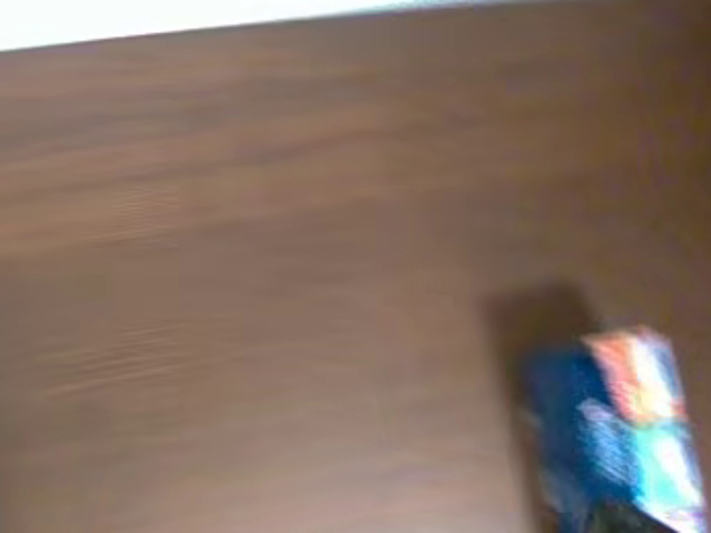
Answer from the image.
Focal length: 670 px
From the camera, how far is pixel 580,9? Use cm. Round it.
Approximately 57cm.
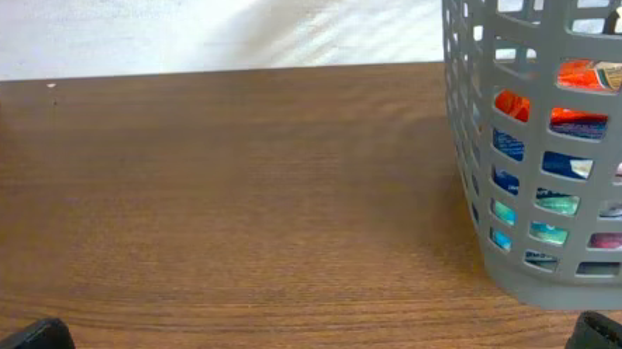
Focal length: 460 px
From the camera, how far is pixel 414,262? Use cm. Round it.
Approximately 32cm.
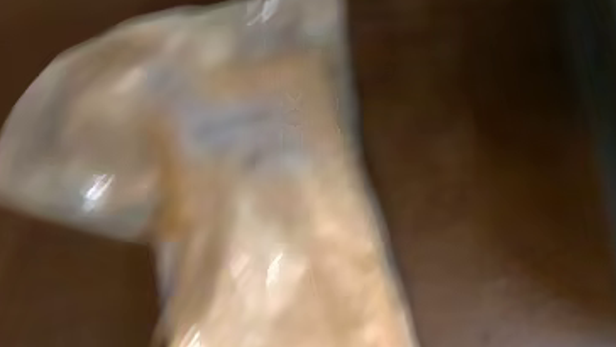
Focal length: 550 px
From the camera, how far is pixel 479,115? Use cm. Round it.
Approximately 23cm.
